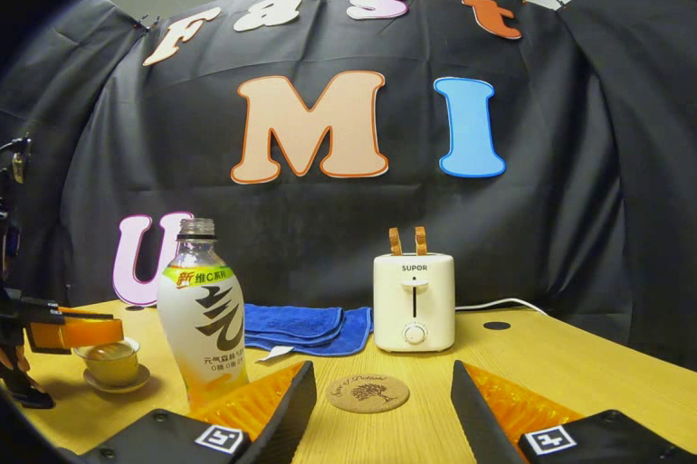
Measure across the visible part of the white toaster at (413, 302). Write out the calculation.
Real size: about 12.1 cm
Endpoints: (373, 302), (454, 302)
Size in pixels = 454 - 373 = 81 px
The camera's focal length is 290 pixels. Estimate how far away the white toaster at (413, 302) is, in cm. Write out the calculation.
Depth = focal length * real size / size in pixels = 290 * 12.1 / 81 = 43.3 cm
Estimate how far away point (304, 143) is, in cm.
62.5
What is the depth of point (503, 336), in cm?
44.6
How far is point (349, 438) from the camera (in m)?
0.20
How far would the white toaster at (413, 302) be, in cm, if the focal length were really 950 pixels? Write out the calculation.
Depth = focal length * real size / size in pixels = 950 * 12.1 / 81 = 141.9 cm
